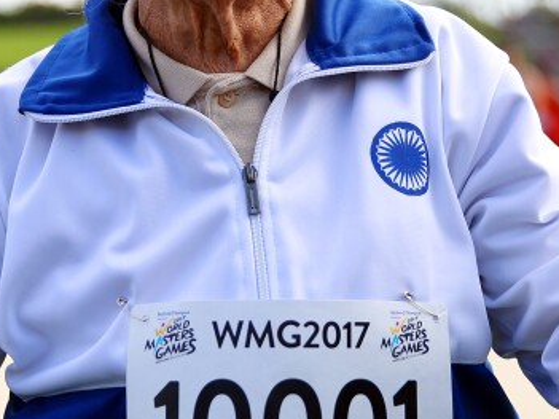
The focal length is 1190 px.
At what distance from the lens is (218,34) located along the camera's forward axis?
1.96 metres

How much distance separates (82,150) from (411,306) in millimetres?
558

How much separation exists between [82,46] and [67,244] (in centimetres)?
37

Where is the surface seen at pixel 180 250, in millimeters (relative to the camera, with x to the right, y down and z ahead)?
(-149, 62, 1797)

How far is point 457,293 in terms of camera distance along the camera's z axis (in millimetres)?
1821

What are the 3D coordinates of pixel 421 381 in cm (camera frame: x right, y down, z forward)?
(20, 25, 178)

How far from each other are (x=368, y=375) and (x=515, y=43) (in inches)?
2367

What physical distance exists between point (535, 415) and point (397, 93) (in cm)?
376

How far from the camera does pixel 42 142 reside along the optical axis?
188 cm

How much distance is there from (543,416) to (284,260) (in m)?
3.85

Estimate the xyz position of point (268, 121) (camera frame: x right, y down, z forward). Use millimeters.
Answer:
(-18, -137, 1869)

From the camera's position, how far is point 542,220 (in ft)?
5.92

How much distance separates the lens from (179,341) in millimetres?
1748

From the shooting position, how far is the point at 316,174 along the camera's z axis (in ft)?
6.03

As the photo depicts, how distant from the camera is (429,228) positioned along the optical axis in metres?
1.83

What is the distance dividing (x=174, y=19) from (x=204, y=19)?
0.18ft

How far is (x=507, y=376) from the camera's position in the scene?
238 inches

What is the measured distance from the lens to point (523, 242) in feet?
5.99
